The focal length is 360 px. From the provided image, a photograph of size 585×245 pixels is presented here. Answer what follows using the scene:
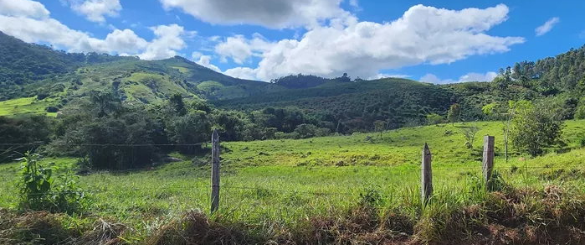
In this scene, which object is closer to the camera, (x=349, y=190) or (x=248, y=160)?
(x=349, y=190)

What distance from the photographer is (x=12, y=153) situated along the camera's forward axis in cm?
557

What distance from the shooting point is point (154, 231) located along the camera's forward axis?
4330 millimetres

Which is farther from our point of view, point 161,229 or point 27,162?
point 27,162

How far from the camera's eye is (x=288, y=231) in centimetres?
448

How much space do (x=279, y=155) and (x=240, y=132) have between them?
26129mm

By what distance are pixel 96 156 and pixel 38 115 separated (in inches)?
1493

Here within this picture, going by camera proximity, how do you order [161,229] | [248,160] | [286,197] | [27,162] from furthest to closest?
[248,160] > [286,197] > [27,162] > [161,229]

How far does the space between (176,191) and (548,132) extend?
35.5 metres

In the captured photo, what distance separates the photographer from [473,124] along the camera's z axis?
62456 millimetres

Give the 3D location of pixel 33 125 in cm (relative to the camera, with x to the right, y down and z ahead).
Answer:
(-1736, 22, 2522)

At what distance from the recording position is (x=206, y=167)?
22.7m

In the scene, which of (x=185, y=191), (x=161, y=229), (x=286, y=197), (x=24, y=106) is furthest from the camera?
(x=24, y=106)

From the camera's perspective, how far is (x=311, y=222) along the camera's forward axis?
456cm

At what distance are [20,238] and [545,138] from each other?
1502 inches

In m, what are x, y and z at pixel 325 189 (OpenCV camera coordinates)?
(0.68, 1.36, 7.24)

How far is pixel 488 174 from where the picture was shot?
5.26 metres

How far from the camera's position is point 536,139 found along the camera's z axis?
104 ft

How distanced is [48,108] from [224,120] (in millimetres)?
30624

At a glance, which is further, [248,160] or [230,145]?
[230,145]

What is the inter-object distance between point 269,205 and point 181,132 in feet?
148

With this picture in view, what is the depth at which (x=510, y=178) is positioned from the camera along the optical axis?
6182 mm

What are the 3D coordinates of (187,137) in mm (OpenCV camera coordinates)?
(-13813, 1976, 48295)
